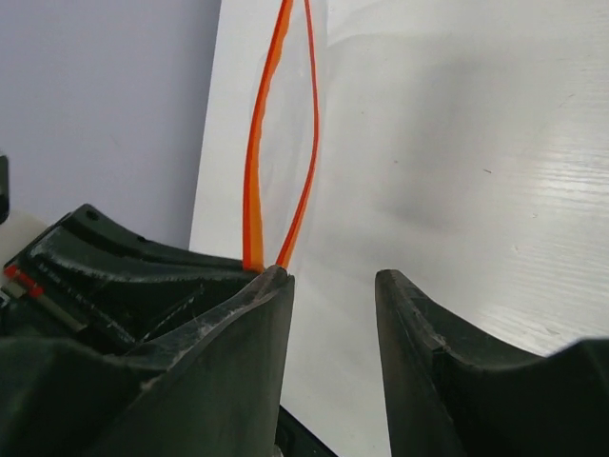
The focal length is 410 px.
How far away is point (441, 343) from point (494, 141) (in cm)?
26.4

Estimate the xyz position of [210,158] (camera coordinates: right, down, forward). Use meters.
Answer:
(-0.146, -0.110, 0.662)

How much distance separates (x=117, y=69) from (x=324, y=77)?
359 mm

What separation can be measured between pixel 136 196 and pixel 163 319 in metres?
0.490

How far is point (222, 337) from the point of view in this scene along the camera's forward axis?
0.084 m

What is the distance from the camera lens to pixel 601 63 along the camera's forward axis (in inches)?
9.55

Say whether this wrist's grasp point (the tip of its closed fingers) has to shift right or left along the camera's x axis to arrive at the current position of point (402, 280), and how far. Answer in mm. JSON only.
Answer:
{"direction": "right", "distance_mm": 21}

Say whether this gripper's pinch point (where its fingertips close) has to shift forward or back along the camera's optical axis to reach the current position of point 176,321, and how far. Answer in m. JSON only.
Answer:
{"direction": "forward", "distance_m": 0.105}

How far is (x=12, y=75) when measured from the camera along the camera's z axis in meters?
0.572

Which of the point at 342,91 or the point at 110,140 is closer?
the point at 342,91

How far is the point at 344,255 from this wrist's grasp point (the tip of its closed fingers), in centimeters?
27.4

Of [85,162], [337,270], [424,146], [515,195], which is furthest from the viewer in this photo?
[85,162]

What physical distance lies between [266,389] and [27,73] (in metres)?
0.644

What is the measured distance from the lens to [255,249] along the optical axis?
0.837 ft

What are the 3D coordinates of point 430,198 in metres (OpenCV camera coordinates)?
(0.108, -0.025, 0.341)

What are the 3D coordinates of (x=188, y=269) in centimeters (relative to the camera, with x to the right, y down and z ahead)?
(-6.8, 2.5, 25.1)

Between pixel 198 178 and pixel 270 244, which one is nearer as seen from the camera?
pixel 270 244

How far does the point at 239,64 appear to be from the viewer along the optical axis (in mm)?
604

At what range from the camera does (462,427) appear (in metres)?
0.055

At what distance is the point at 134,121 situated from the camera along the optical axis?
2.183 feet

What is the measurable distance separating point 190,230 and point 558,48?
0.629 meters

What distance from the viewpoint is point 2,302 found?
232 mm

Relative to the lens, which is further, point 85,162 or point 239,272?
point 85,162

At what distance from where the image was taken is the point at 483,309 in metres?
0.300

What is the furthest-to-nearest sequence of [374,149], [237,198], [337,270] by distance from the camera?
[237,198] → [337,270] → [374,149]

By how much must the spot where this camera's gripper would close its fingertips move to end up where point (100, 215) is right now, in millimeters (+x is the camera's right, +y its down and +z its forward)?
(-136, -26, 116)

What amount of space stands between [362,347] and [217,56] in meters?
0.507
